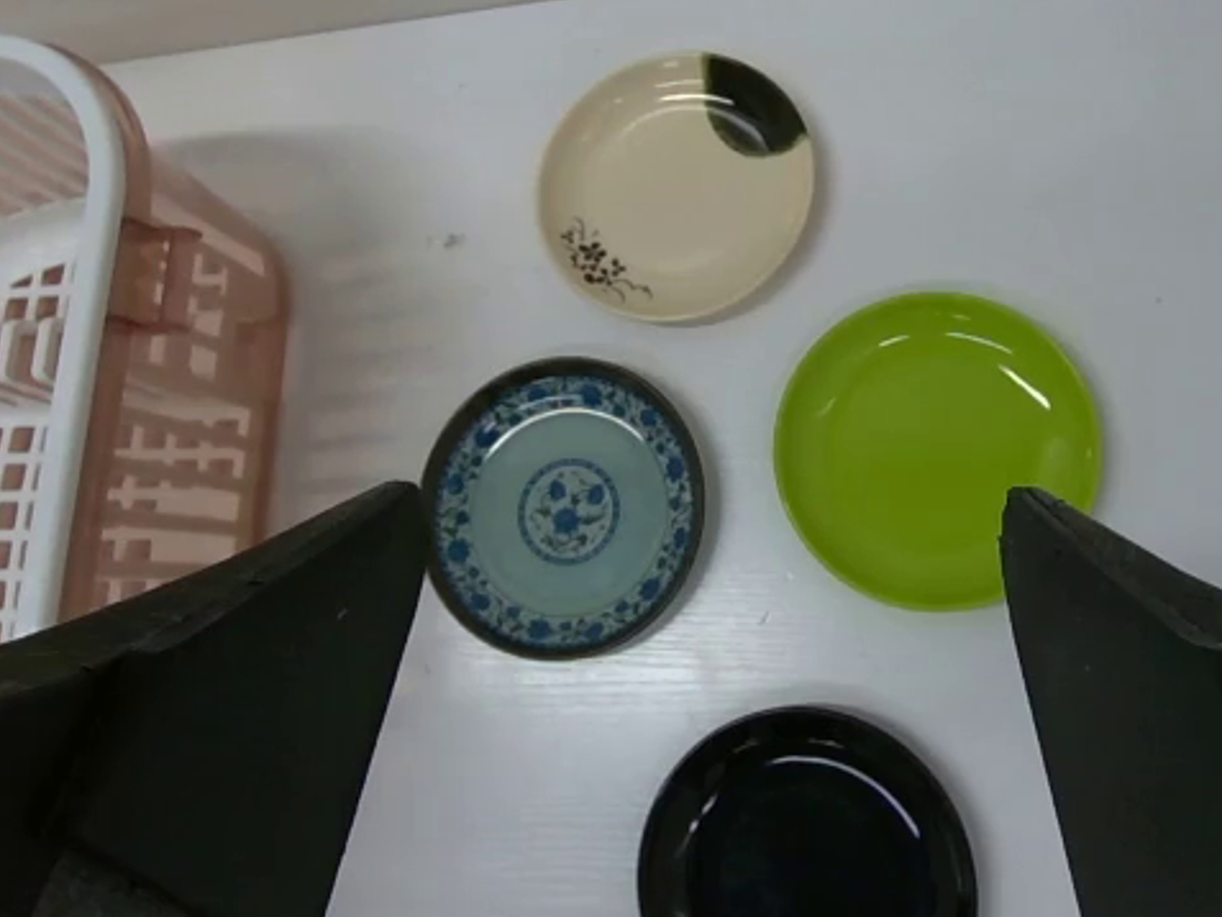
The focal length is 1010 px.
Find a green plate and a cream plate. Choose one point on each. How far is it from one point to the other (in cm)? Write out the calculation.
Green plate: at (938, 400), depth ~ 48.8 cm
Cream plate: at (677, 183), depth ~ 54.2 cm
Gap across the image ~ 17.5 cm
Depth gap = 54.2 - 48.8 = 5.4 cm
Straight-line distance = sqrt(gap across the image**2 + depth gap**2) = sqrt(17.5**2 + 5.4**2) = 18.3 cm
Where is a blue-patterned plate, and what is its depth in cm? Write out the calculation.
Pixel: (562, 477)
Opposite edges: (563, 359), (563, 657)
Apparent size = 657 - 359 = 298 px
Actual size ~ 14.8 cm
Depth = focal length * actual size / apparent size = 1010 * 14.8 / 298 = 50.2 cm
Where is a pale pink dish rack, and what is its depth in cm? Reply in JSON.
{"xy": [96, 308], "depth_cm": 39.8}
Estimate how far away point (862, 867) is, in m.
0.44
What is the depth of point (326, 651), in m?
0.12
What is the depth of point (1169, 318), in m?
0.48
